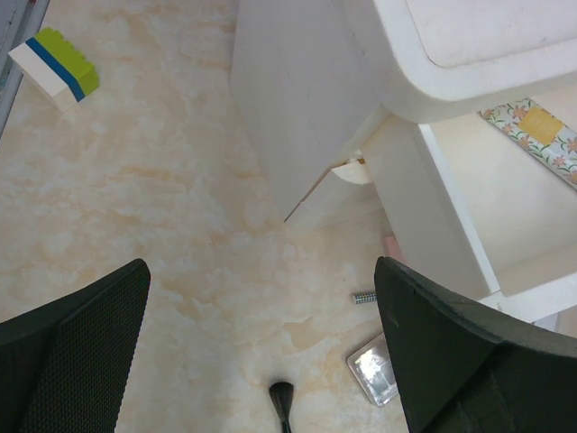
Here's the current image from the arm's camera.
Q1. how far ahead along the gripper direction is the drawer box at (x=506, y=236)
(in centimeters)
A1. 7

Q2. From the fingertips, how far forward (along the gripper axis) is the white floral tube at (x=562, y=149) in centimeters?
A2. 12

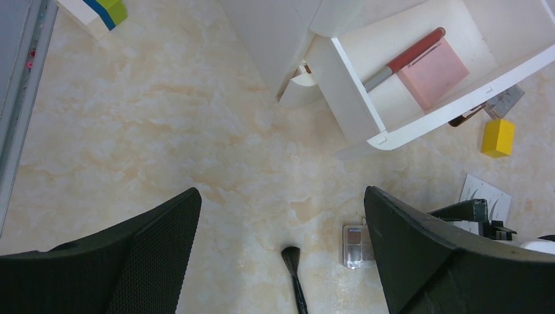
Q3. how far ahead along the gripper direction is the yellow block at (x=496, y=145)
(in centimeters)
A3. 19

